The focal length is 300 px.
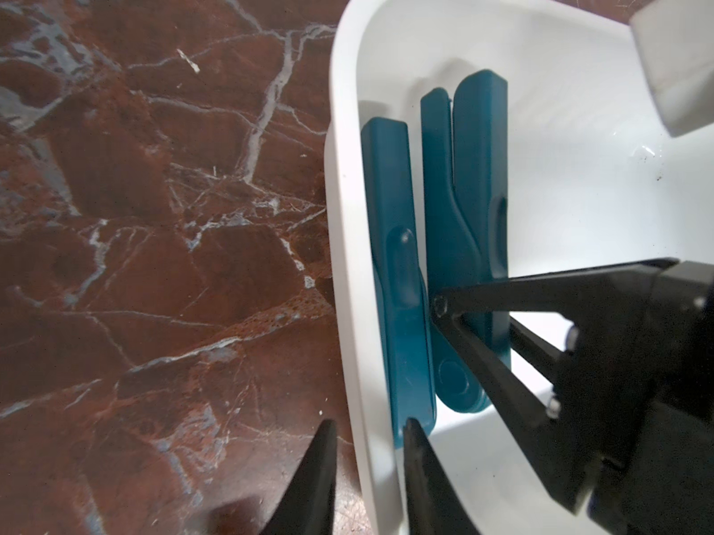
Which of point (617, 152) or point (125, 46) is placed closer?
point (125, 46)

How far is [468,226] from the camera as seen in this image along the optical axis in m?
0.13

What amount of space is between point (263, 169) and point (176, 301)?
70 millimetres

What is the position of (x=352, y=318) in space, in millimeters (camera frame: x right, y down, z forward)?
(-1, 14, 87)

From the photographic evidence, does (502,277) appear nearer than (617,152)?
Yes

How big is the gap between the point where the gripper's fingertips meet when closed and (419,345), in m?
0.05

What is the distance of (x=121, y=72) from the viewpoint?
0.13 metres

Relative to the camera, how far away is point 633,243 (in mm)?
251

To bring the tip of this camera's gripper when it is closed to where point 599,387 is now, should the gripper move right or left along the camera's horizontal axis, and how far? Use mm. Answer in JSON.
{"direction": "right", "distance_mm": 57}

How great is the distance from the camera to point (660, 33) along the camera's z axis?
2.96 inches

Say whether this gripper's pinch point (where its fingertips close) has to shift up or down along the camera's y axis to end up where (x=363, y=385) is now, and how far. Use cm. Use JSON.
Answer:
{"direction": "up", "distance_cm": 1.8}

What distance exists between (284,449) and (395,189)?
4.96 inches

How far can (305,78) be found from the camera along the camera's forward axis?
16.2 centimetres

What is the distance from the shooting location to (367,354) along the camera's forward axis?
8.7 cm

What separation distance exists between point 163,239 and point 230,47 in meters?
0.09

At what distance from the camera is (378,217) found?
0.440ft

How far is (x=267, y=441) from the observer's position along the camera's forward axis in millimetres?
143

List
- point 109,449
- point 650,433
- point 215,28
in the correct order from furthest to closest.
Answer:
1. point 215,28
2. point 109,449
3. point 650,433

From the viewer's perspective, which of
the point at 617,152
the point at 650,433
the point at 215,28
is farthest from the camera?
the point at 617,152

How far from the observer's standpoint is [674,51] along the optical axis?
2.85 inches

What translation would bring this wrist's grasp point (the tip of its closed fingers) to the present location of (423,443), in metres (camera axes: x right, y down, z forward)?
(0.014, -0.005, -0.015)

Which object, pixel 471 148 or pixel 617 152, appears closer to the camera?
pixel 471 148

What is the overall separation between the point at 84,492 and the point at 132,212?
4.09 inches

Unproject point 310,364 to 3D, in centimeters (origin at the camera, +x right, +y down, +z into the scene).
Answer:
(-2.3, 4.6, 15.3)

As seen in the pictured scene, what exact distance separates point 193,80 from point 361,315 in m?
0.14

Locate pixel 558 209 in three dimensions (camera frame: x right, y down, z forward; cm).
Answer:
(15.3, -4.1, 22.0)

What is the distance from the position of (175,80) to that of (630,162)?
349 millimetres
